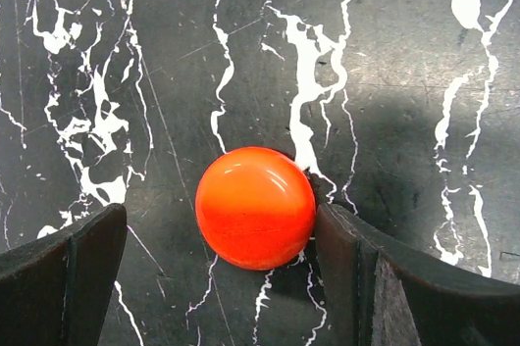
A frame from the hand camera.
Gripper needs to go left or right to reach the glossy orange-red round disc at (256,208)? right
